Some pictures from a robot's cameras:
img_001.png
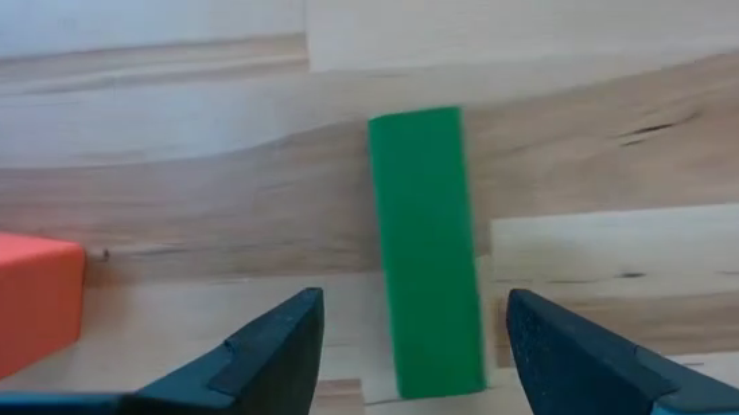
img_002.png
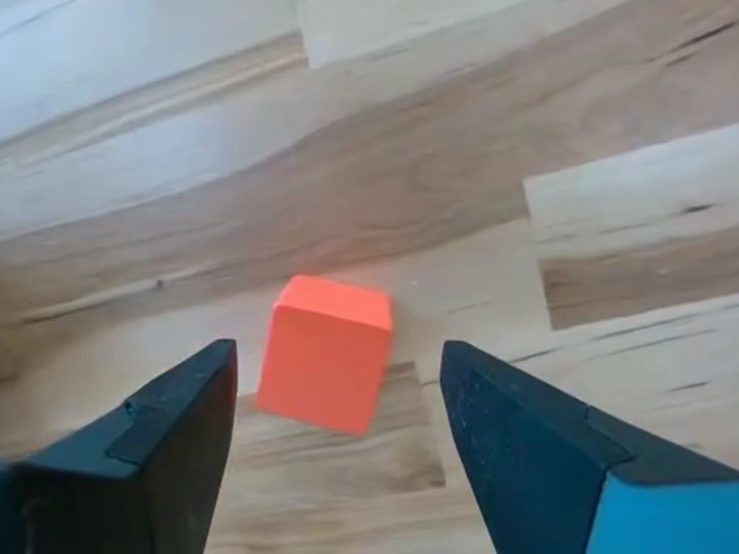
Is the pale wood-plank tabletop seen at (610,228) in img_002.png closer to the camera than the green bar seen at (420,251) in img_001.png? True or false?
false

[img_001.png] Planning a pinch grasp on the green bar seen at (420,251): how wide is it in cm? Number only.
2.3

